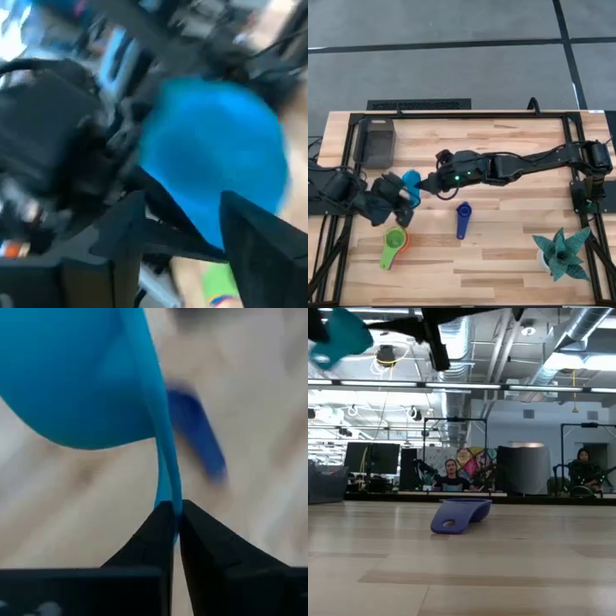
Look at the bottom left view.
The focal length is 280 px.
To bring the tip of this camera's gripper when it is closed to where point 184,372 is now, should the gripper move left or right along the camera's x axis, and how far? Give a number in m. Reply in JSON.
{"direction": "right", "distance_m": 0.033}

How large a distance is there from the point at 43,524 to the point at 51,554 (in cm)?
2.9

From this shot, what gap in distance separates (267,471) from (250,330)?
0.790 feet

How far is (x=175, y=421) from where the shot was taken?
33.2 centimetres

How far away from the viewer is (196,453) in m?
0.334

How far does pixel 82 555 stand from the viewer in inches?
10.43

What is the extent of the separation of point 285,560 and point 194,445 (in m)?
0.195

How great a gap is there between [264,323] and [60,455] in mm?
419

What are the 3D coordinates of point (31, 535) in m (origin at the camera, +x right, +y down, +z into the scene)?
(-0.113, 0.068, 0.251)

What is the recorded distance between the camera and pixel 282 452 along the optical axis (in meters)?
0.412

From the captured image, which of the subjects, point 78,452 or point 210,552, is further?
point 78,452

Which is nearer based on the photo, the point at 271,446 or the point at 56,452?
the point at 56,452

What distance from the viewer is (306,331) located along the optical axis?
525mm

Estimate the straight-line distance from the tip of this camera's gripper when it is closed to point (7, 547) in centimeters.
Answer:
19.9

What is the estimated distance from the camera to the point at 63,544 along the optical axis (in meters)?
0.260

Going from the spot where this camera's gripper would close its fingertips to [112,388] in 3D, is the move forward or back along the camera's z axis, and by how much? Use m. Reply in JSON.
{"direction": "back", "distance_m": 0.019}

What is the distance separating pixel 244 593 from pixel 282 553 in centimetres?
36.0

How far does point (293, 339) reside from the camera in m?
0.502

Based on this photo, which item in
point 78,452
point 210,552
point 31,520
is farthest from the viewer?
point 78,452

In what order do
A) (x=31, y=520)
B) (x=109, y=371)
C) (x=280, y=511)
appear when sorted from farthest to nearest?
(x=280, y=511)
(x=31, y=520)
(x=109, y=371)

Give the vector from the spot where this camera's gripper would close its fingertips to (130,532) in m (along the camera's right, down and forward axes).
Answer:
(-0.033, 0.054, 0.181)

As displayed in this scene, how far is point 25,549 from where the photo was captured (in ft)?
0.809

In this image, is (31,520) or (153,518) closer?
(153,518)

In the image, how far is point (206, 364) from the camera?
39.8 centimetres

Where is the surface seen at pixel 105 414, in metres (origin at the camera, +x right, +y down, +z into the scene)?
(-0.017, -0.017, 0.098)

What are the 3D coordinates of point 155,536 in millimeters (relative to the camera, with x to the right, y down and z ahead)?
(0, 20, 73)

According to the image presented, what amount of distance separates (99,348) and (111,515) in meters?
0.226
